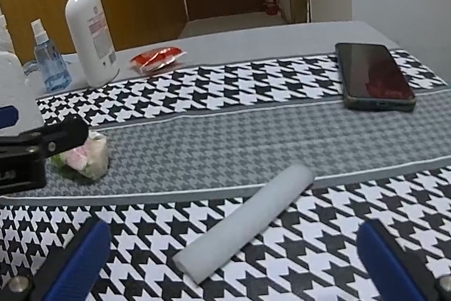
Ignore everything else; how wide is the white roll? Tell me briefly.
Answer: 21 millimetres
